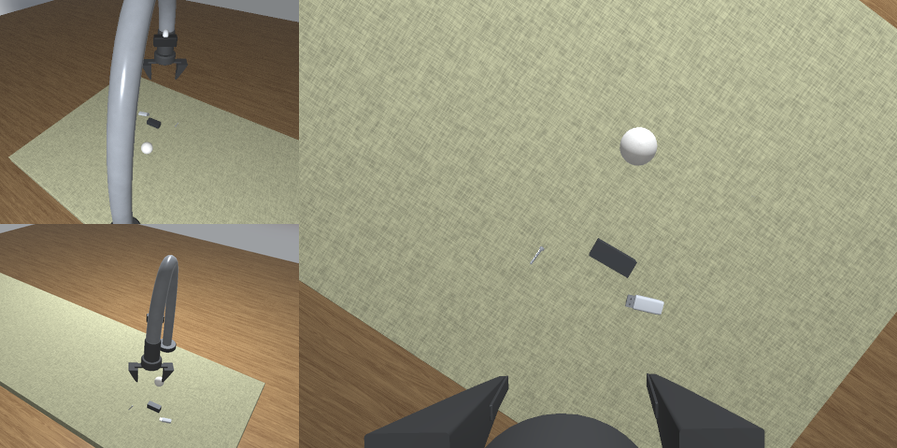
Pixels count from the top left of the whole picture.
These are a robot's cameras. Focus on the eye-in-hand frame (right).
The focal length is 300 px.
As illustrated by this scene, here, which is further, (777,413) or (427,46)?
(777,413)

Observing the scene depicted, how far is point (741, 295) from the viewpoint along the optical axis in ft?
1.159

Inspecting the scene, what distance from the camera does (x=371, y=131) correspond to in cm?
34.0

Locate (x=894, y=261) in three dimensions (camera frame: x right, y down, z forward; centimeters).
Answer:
(34.7, 4.3, 35.0)

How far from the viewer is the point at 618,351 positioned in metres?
0.358

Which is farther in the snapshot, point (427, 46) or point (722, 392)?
point (722, 392)

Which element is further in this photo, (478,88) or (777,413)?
(777,413)

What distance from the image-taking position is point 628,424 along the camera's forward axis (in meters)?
0.365

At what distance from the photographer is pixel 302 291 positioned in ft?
4.026

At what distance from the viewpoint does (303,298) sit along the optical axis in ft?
4.032

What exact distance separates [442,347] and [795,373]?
424mm

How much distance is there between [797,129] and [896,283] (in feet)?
0.715

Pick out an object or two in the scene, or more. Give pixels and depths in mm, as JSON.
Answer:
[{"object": "block", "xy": [612, 257], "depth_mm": 330}, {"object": "ball", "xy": [638, 145], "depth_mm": 303}, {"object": "bolt", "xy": [540, 249], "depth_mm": 344}, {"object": "plug", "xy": [645, 304], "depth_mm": 347}]

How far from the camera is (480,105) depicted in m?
0.338

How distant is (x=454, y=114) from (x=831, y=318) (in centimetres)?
49.8

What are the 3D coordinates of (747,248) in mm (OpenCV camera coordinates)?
(174, 29, 350)

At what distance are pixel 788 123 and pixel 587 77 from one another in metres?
0.232

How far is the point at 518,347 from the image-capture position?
35.8 centimetres
